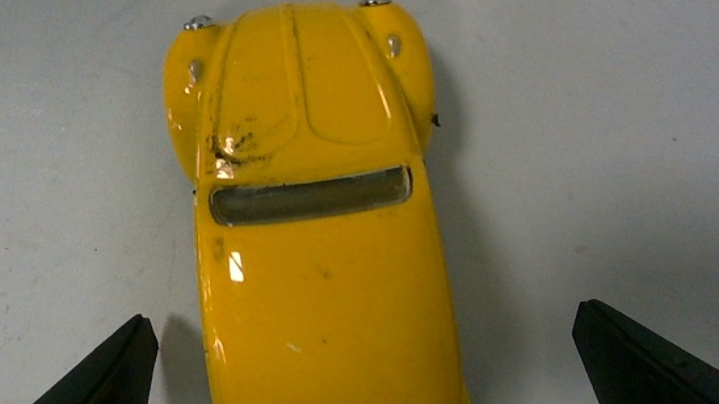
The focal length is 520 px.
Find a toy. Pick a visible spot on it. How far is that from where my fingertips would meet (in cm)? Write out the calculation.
Where the fingertips would meet: pixel (340, 319), depth ≈ 10.0 cm
Toy: pixel (319, 276), depth ≈ 8.1 cm
Forward = object depth − fingertip depth = 8.1 − 10.0 = -1.9 cm
Right of the fingertips ≈ -0.5 cm
Down from the fingertips ≈ -1.1 cm
Straight-line distance = √(forward² + right² + down²) = √((-1.9)² + (-0.5)² + (-1.1)²) = 2.3 cm
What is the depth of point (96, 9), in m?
0.116
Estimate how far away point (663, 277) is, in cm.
12.0
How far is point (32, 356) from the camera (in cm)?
11.1
